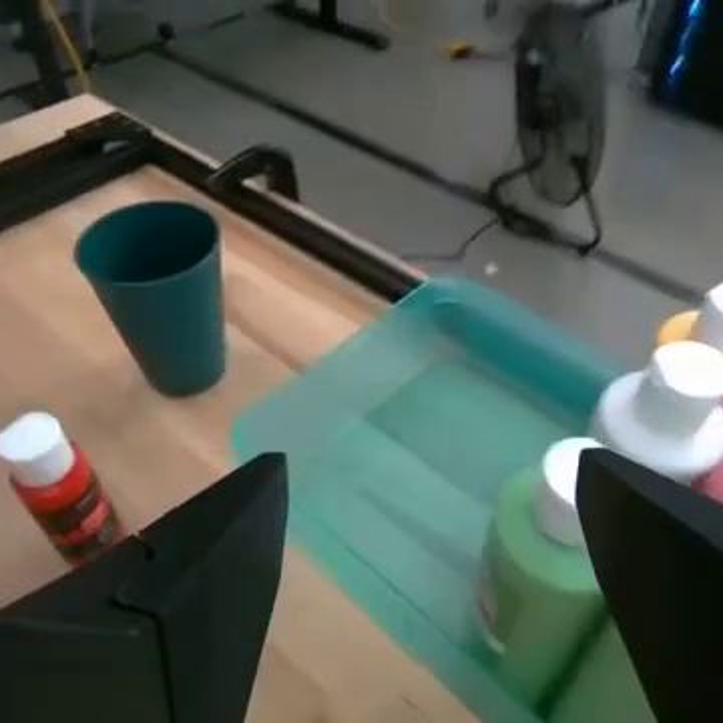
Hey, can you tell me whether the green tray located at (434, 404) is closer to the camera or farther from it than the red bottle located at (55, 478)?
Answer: Farther.
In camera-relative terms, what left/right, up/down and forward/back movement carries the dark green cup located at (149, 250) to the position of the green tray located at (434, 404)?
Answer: Right by 7.1 inches, then down by 3.9 inches, then forward by 0.8 inches.
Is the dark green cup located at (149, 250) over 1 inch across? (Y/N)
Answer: Y.
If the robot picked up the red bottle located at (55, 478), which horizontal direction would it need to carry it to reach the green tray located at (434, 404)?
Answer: Right.
